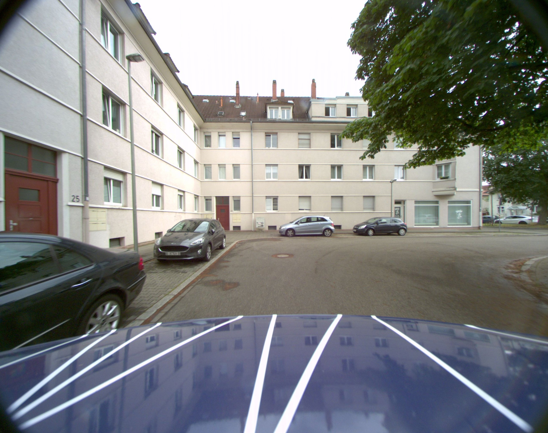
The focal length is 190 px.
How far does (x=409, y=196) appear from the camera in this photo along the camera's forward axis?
18.6m

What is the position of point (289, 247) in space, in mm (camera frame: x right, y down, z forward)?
(753, 1487, 9866)

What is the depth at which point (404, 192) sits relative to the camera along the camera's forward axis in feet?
60.9

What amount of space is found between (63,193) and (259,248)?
285 inches

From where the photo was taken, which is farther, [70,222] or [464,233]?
[464,233]

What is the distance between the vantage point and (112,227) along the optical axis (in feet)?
25.0

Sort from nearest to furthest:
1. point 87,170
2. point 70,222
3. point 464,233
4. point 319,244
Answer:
point 70,222 < point 87,170 < point 319,244 < point 464,233

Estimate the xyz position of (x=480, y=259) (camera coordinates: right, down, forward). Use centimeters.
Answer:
(783, 155, 733)

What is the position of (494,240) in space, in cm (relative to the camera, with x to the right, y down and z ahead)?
(1427, 139, 1253)

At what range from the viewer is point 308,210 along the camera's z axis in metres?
18.4

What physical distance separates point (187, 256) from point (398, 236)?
1517cm

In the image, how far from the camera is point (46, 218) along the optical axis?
547cm

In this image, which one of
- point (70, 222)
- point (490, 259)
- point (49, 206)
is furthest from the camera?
point (490, 259)

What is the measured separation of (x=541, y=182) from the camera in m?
22.8

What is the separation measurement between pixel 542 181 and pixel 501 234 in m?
12.5

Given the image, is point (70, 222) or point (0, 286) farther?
point (70, 222)

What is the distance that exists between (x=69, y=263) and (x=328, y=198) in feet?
58.8

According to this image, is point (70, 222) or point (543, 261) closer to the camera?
point (70, 222)

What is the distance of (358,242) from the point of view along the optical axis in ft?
38.8

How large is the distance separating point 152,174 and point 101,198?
3.57 meters

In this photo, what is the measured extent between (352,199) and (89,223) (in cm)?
1825

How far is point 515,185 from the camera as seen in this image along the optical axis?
22.0 m

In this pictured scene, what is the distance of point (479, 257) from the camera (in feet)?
24.9
